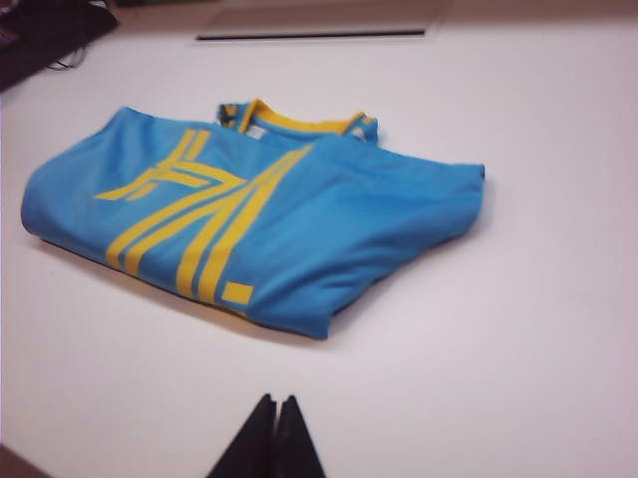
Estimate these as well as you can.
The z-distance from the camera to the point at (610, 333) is 0.277m.
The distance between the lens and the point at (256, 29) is 0.706m.
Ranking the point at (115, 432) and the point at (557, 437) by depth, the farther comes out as the point at (115, 432).
